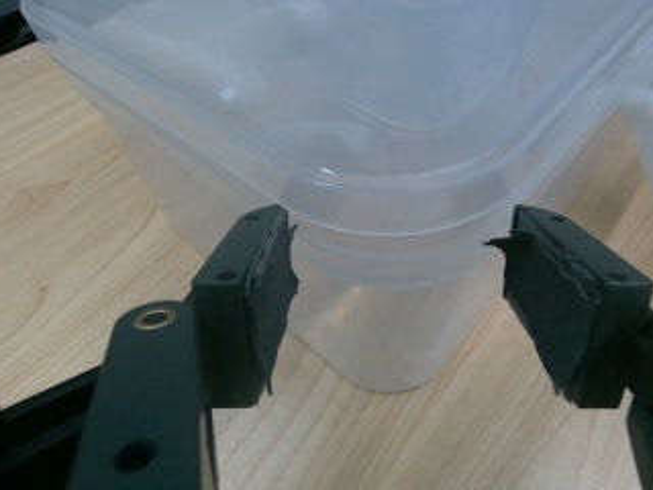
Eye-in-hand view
Which of the two, point 523,409 or point 637,233, is further from the camera?
Answer: point 637,233
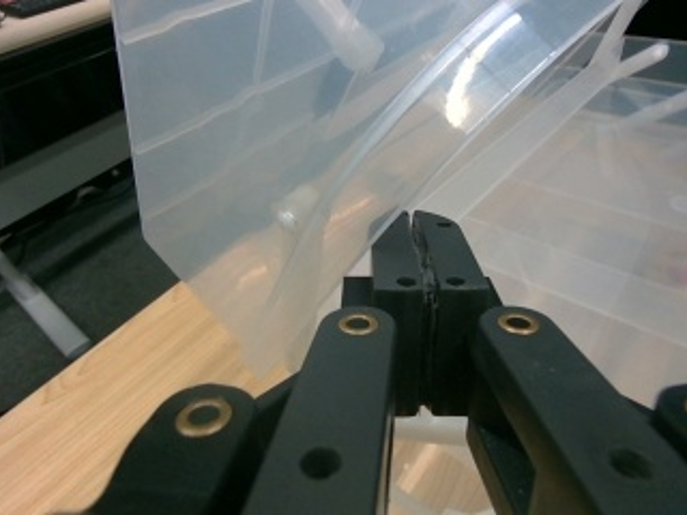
Which of the two, point 78,383 or point 565,378, is further from the camera?
Answer: point 78,383
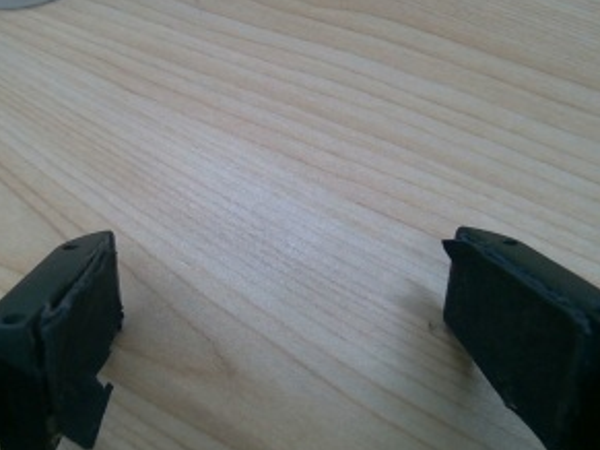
Which of the two, point 250,333 or point 516,261, is further from the camera?
Answer: point 250,333
